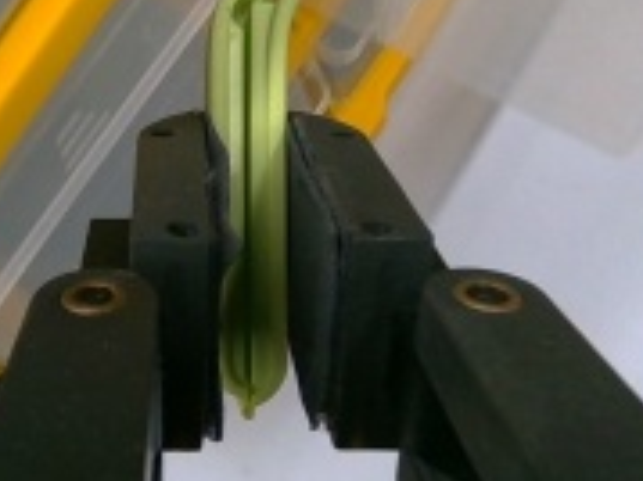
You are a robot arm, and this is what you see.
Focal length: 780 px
Prompt: closest to cam between pixel (249,371) and pixel (580,357)?
[1] pixel (580,357)
[2] pixel (249,371)
Response: 1

Prompt: Tell me by how much pixel (357,66) is farther from the camera than pixel (346,436).
[1] 9.9 centimeters
[2] 20.4 centimeters
[3] 4.8 centimeters
Response: 2

Prompt: Next, the distance between pixel (346,436) and pixel (285,206).
Response: 2.7 centimeters

